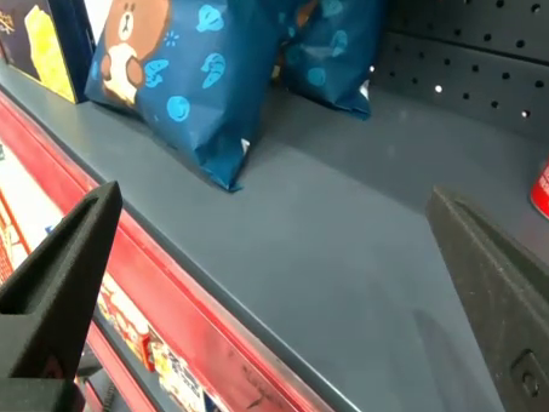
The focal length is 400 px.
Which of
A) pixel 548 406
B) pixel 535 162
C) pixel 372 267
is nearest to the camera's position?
pixel 548 406

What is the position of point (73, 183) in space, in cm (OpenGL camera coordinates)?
(-16.5, 1.8, -31.3)

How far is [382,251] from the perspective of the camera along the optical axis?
23.3cm

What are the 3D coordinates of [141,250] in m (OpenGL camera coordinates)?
(-0.088, -0.029, -0.255)

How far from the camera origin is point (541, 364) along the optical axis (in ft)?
0.26

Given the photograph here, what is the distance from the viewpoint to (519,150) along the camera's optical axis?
32.3cm

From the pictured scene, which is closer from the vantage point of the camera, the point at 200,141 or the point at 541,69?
the point at 200,141

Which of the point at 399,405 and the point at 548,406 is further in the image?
the point at 399,405

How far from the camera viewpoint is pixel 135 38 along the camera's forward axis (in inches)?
10.83

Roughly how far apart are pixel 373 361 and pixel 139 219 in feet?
0.54

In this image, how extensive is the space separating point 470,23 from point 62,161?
1.243 ft

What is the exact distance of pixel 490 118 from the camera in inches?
14.84

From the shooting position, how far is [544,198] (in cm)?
26.9

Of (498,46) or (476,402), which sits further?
(498,46)

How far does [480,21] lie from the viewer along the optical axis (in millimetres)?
360

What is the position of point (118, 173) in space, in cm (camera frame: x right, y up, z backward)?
(-11.6, 2.4, -28.4)

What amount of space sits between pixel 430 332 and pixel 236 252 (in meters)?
0.11

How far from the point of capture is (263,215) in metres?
0.25

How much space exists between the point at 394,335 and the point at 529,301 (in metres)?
0.12

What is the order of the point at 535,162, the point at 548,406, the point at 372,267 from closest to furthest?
the point at 548,406, the point at 372,267, the point at 535,162

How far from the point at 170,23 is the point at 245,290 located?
7.01 inches

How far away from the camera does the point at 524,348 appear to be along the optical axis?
8.2cm

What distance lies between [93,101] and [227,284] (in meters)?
0.24
